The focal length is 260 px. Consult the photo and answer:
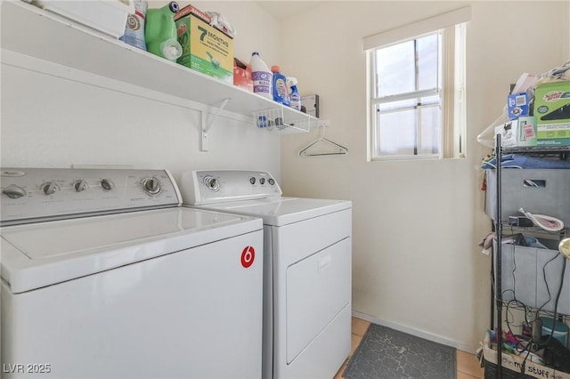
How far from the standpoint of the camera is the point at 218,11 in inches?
70.4

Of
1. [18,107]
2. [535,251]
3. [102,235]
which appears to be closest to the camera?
[102,235]

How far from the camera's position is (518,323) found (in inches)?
59.7

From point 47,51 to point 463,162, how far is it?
2169 millimetres

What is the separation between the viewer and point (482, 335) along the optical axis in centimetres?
164

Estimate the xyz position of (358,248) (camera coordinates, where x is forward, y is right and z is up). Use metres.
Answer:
(2.06, 0.59, -0.48)

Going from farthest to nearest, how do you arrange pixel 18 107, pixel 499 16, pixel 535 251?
pixel 499 16 > pixel 535 251 > pixel 18 107

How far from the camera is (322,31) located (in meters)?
2.19

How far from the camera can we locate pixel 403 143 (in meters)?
1.95

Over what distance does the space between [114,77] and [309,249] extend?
1.22m

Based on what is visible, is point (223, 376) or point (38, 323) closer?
point (38, 323)

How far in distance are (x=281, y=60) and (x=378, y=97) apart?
1024mm

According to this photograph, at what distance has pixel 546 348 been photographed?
1.27 meters

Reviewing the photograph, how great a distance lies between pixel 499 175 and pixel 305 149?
4.62 ft

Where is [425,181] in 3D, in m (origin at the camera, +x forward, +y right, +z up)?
(1.78, 0.97, 0.06)

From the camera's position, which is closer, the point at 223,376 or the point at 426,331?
the point at 223,376

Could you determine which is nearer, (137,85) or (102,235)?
(102,235)

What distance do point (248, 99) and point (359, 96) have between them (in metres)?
0.94

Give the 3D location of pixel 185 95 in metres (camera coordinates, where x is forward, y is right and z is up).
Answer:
(1.48, -0.57, 0.54)

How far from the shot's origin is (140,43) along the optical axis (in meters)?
1.03

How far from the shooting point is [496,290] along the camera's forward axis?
120cm

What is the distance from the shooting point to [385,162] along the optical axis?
1.92 meters

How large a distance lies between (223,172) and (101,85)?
0.71 m
